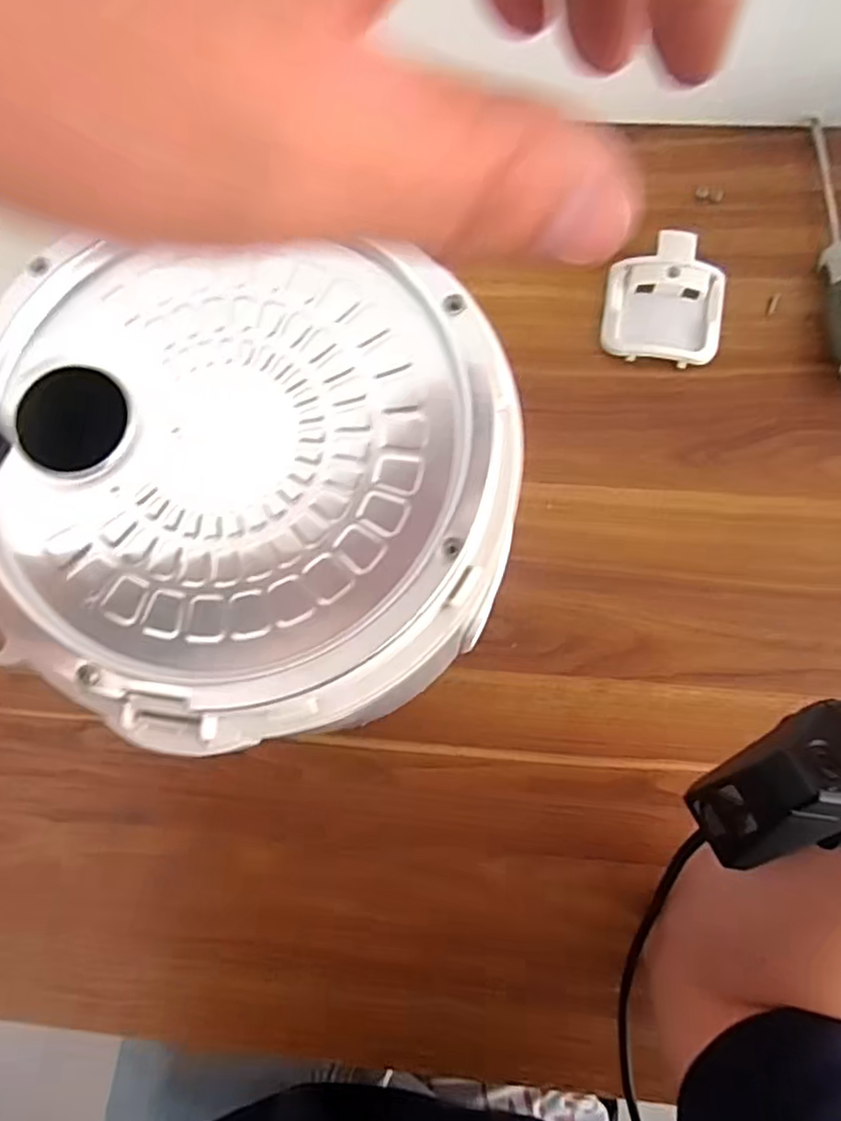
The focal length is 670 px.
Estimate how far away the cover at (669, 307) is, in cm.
42.1
